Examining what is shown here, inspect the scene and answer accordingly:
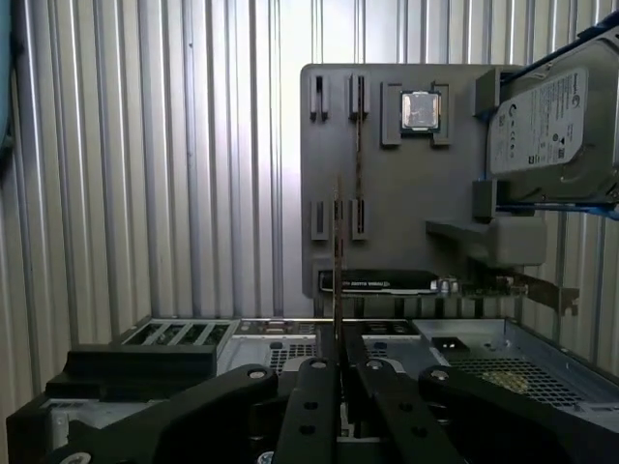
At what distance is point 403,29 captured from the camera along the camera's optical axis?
1.137 feet

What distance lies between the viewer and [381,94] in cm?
34.0

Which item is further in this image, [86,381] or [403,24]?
[403,24]

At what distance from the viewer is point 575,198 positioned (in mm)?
243

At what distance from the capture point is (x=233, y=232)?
1.187 feet

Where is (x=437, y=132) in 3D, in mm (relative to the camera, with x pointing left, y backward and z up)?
(-114, -341, 93)

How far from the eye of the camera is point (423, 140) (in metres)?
0.35

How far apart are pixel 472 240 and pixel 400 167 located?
115mm

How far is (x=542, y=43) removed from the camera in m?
0.35

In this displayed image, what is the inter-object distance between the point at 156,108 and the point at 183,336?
20.6 centimetres

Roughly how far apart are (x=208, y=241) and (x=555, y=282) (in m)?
0.34

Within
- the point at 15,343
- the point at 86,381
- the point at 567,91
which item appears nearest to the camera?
the point at 86,381

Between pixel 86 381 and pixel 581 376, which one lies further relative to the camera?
pixel 581 376

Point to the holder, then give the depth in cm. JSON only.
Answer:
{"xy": [387, 193], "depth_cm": 35.3}

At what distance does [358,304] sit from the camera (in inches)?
14.54

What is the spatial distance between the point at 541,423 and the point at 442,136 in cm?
29.6

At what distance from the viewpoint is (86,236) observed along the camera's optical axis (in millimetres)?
358

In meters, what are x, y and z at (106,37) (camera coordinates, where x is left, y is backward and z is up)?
(0.184, -0.342, 0.180)
